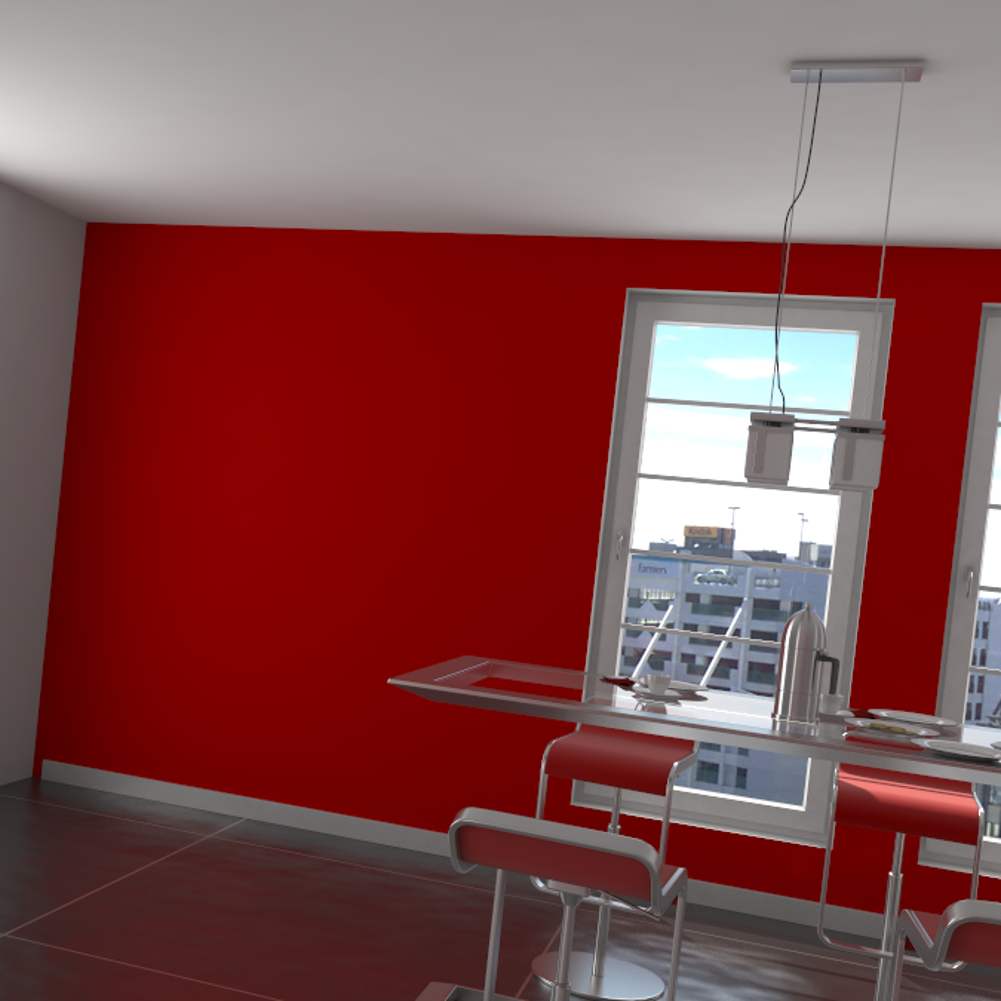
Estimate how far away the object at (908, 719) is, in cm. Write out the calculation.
Edges: (867, 710), (960, 727)
Actual size: about 24.2 cm
Apparent size = sqrt((960 - 867)^2 + (727 - 710)^2) = 95 px
Focal length: about 1320 px
Distance from the camera = focal length * actual size / apparent size = 1320 * 24.2 / 95 = 336.3 cm
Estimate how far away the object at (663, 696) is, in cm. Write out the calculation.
Edges: (632, 690), (681, 698)
Actual size: about 12.8 cm
Apparent size = sqrt((681 - 632)^2 + (698 - 690)^2) = 50 px
Distance from the camera = focal length * actual size / apparent size = 1320 * 12.8 / 50 = 337.9 cm
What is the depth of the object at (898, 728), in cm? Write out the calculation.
Edges: (847, 725), (939, 735)
Actual size: about 22.2 cm
Apparent size = sqrt((939 - 847)^2 + (735 - 725)^2) = 93 px
Distance from the camera = focal length * actual size / apparent size = 1320 * 22.2 / 93 = 315.1 cm
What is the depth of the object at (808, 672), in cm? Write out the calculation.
Edges: (811, 604), (796, 722)
Actual size: about 29.1 cm
Apparent size = sqrt((811 - 796)^2 + (722 - 604)^2) = 119 px
Distance from the camera = focal length * actual size / apparent size = 1320 * 29.1 / 119 = 322.8 cm
